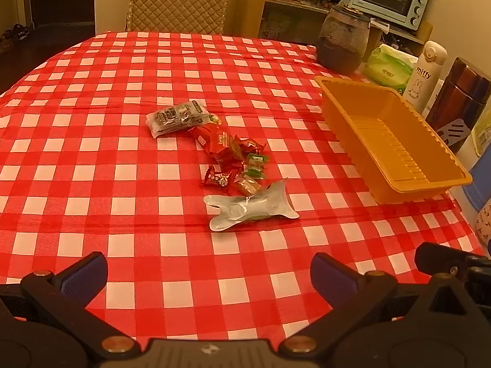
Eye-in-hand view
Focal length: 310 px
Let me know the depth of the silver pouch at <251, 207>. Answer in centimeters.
34.4 centimeters
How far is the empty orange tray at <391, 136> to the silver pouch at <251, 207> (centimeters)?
38.5 centimeters
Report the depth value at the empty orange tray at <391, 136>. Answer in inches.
21.1 inches
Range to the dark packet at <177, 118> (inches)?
17.2 inches
